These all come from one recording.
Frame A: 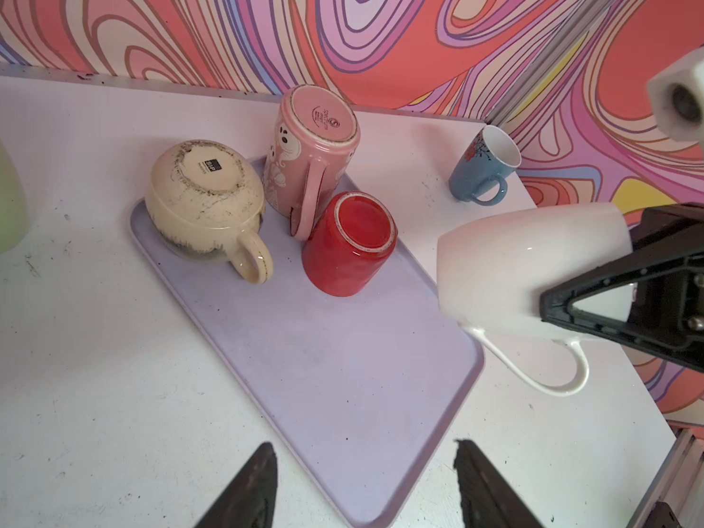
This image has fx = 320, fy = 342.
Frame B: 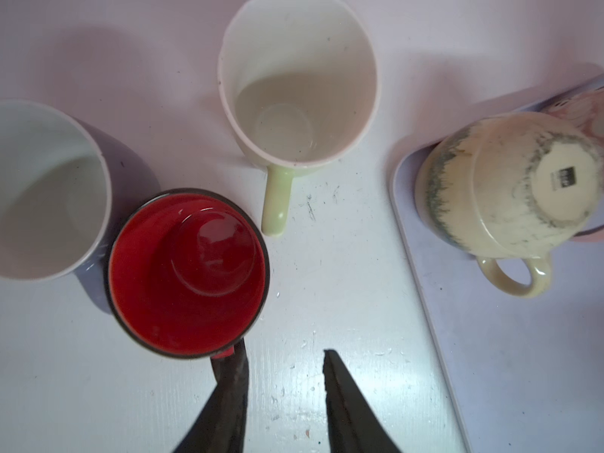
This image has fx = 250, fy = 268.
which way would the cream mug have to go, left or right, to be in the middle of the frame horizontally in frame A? right
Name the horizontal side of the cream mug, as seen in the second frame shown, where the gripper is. left
